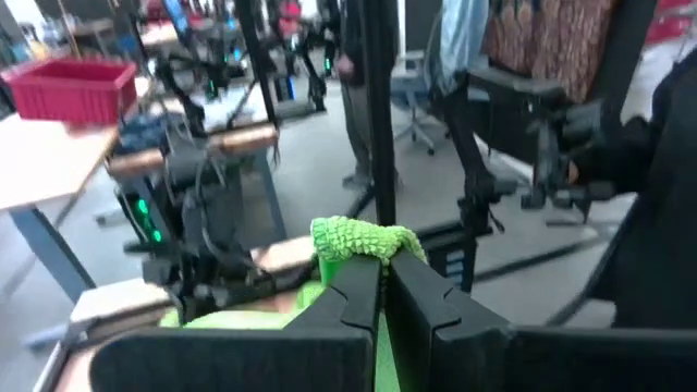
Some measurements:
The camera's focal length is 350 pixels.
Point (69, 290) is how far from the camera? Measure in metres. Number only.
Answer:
1.57
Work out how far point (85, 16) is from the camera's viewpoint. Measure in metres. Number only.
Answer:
2.86
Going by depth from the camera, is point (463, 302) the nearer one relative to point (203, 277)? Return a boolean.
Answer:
true
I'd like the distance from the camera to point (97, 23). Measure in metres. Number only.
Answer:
2.87
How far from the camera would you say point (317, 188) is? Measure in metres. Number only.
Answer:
2.53
